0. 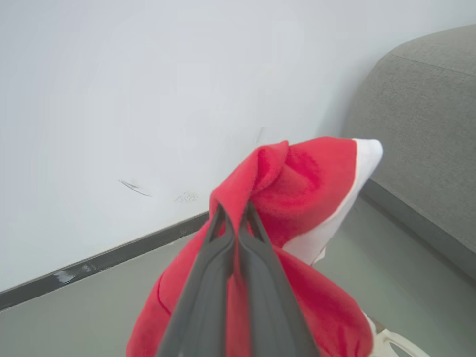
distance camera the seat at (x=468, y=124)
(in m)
Approx. 0.290 m.
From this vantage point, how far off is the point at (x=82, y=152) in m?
Approx. 0.356 m.
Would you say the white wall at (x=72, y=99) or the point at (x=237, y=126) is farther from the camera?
The point at (x=237, y=126).
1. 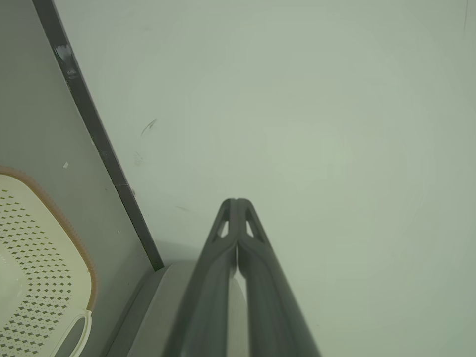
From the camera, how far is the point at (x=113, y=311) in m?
Approx. 0.655 m.
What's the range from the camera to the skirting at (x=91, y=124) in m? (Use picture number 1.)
Approx. 0.610 m.
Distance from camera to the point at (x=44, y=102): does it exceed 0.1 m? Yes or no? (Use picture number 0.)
Yes.
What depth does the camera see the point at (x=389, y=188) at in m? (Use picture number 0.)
Approx. 0.438 m.
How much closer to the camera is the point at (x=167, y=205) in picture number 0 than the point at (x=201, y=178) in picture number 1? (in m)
0.168 m.
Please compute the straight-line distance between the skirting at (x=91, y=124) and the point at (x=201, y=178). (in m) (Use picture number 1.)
Approx. 0.312 m.
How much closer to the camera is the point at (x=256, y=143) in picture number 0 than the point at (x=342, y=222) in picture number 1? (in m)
0.175 m.
